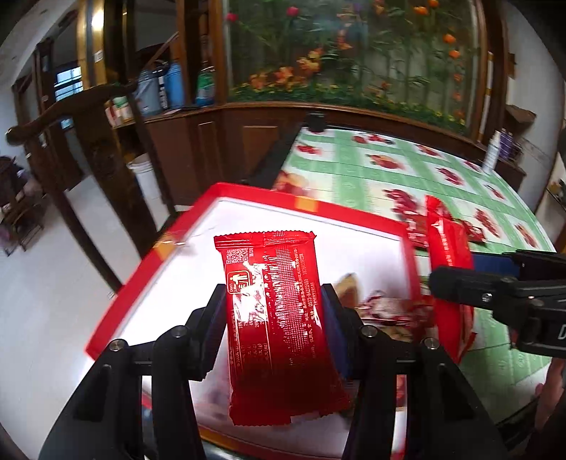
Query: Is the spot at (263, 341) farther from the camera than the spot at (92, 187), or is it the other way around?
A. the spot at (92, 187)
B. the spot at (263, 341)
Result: A
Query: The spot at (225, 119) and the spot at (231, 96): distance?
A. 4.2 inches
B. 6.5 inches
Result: B
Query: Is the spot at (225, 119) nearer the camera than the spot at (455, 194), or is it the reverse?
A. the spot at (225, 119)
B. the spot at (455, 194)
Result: B
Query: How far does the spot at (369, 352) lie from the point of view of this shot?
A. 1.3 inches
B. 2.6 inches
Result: B
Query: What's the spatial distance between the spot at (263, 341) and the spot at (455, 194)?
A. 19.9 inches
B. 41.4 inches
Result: A
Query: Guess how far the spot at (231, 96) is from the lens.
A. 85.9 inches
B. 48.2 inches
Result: B
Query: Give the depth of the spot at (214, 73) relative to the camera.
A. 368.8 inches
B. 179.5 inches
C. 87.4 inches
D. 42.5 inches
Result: D
